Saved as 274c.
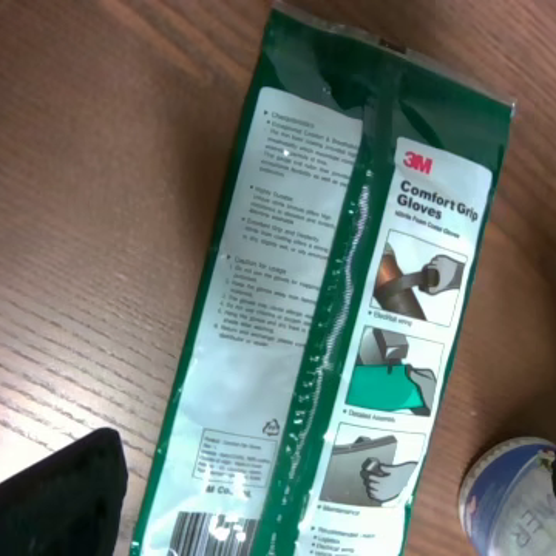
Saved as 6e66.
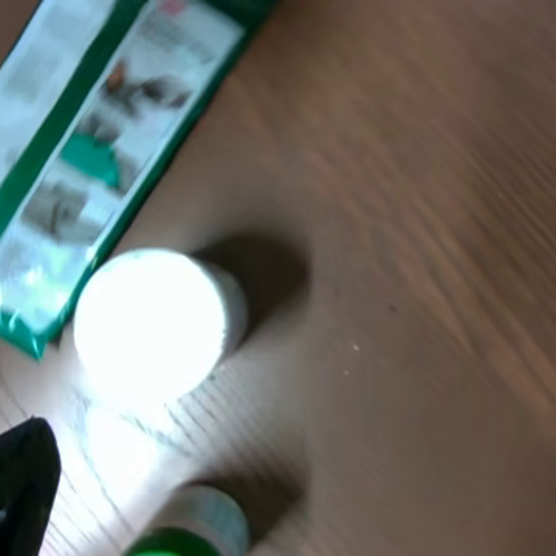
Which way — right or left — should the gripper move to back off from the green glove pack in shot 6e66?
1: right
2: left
1: right
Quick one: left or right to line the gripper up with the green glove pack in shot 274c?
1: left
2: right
2: right
